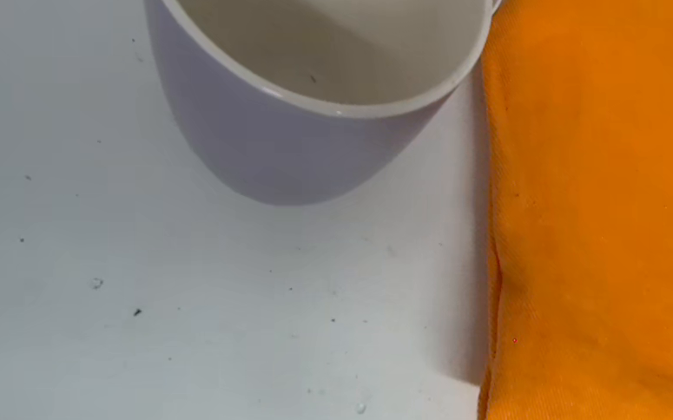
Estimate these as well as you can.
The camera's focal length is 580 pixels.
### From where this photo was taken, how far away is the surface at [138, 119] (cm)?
23.4

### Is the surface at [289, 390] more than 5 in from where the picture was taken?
yes

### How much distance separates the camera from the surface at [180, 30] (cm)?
13.6

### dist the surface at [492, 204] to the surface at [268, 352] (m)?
0.099

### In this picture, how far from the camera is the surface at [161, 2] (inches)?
5.3

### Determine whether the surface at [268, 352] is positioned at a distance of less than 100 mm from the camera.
no

